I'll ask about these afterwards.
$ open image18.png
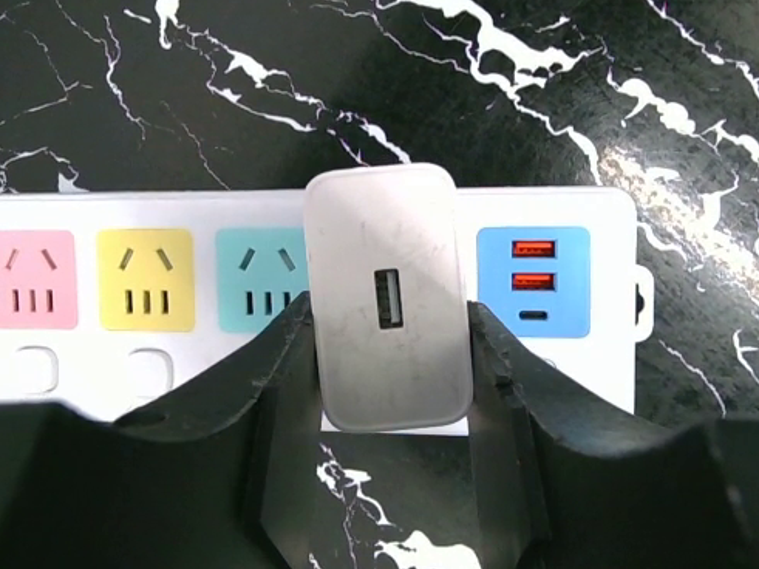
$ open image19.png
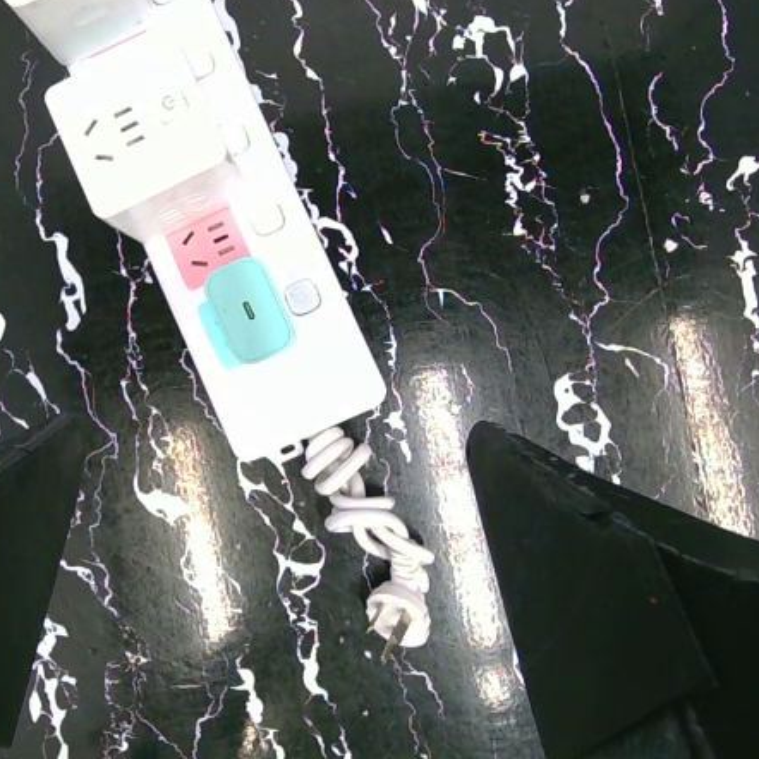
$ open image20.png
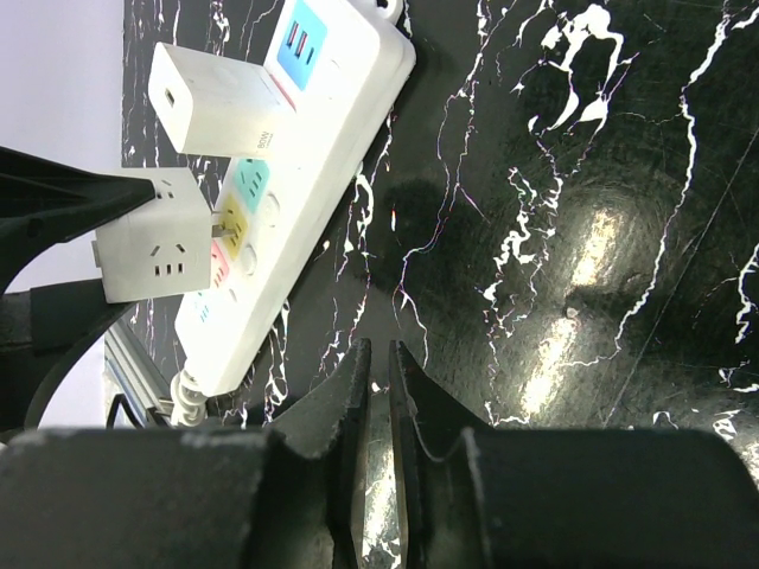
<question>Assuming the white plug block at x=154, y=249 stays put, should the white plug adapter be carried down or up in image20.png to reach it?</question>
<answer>down</answer>
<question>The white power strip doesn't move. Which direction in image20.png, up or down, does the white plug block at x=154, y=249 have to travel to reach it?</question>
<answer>up</answer>
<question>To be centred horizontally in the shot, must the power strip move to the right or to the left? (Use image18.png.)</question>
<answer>right</answer>
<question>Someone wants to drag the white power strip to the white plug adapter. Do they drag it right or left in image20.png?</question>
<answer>left</answer>
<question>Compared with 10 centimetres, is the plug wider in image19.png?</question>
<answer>No.</answer>
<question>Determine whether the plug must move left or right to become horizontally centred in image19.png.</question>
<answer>right</answer>
